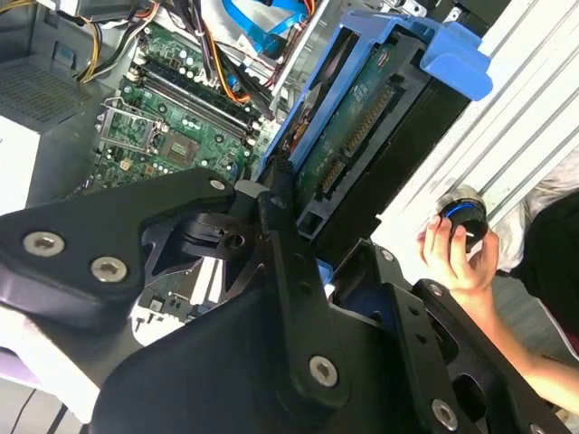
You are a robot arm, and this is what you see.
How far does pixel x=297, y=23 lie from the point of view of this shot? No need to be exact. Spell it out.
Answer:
Thirty-two centimetres
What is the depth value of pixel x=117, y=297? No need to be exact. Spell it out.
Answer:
Six centimetres
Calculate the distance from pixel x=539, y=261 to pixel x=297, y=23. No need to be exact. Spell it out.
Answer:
Seventy-three centimetres
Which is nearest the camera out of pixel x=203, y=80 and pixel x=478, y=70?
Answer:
Pixel x=478, y=70
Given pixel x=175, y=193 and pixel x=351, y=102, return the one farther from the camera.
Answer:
Pixel x=351, y=102
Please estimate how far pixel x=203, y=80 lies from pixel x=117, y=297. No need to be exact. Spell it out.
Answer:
Thirty-seven centimetres
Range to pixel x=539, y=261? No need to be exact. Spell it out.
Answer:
Seventy-five centimetres
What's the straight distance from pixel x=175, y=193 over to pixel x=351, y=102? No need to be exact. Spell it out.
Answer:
Seven centimetres
